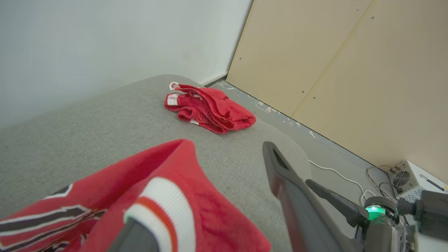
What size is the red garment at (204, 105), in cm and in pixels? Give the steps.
True size ≈ 19.5 cm
Edge pixels: (171, 93), (251, 124)
Apparent size = sqrt((251 - 171)^2 + (124 - 93)^2) = 86 px
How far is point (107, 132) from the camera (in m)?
0.278
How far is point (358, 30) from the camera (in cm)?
91.3
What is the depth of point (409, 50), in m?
0.852
